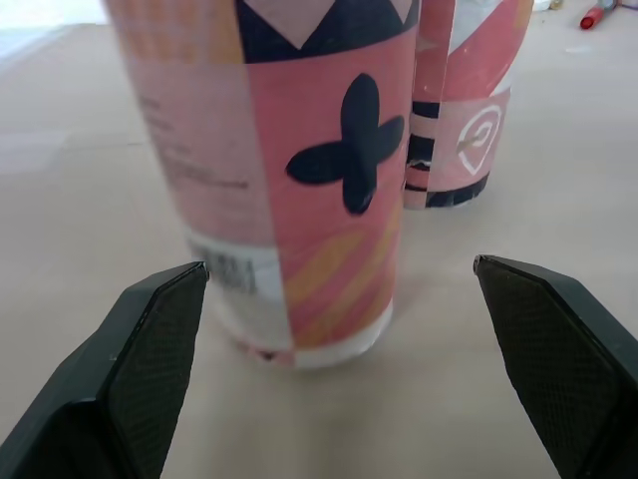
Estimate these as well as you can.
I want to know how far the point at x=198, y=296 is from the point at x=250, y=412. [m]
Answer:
Looks like 0.034 metres.
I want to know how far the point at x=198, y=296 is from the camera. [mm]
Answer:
95 millimetres, roughly.
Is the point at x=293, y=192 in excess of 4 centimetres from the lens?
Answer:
yes
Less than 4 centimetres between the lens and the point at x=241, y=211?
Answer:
no
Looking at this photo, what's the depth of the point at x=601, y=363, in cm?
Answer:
It's about 6.0 centimetres away.
